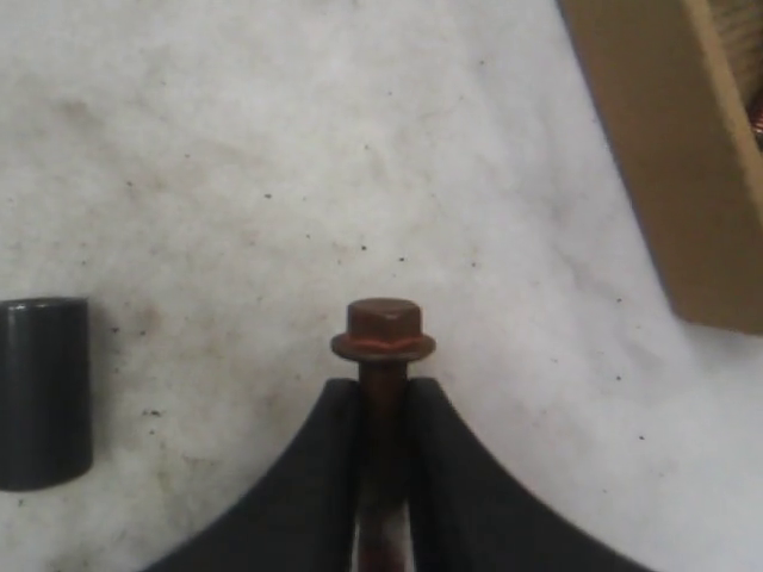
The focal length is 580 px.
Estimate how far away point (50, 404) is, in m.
0.108
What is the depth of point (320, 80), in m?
0.137
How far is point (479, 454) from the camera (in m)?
0.087
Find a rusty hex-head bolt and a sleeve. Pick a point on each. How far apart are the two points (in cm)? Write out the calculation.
Rusty hex-head bolt: pixel (382, 337), depth ~ 10.7 cm
Sleeve: pixel (44, 391), depth ~ 10.8 cm
Difference in the image plane ~ 6.3 cm
Depth difference = 10.8 - 10.7 = 0.1 cm
Straight-line distance = sqrt(difference in the image plane**2 + depth difference**2) = sqrt(6.3**2 + 0.1**2) = 6.3 cm
